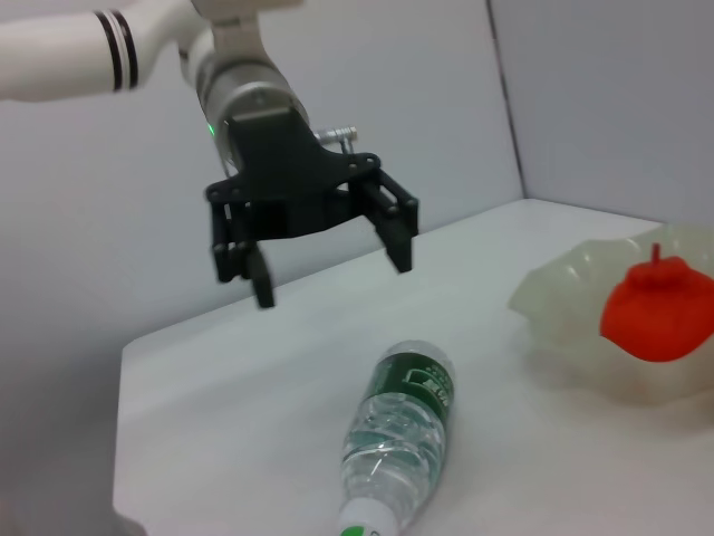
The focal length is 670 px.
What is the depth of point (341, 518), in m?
0.355
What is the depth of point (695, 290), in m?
0.450
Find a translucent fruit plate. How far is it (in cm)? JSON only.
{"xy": [561, 298], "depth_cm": 54.5}
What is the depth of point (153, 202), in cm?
87.2
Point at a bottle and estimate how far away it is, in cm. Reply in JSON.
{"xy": [395, 441], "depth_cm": 39.4}
